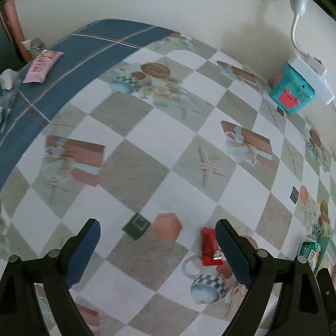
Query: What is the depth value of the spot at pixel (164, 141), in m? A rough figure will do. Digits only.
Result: 0.19
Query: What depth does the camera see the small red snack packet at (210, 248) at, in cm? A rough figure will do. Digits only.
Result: 15
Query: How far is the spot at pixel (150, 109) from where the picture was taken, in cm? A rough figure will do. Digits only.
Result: 20
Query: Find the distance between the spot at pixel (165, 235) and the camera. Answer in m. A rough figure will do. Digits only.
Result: 0.16
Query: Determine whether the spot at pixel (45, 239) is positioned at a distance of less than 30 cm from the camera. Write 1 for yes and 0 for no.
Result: 1
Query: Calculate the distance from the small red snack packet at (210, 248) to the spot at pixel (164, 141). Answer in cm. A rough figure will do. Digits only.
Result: 13
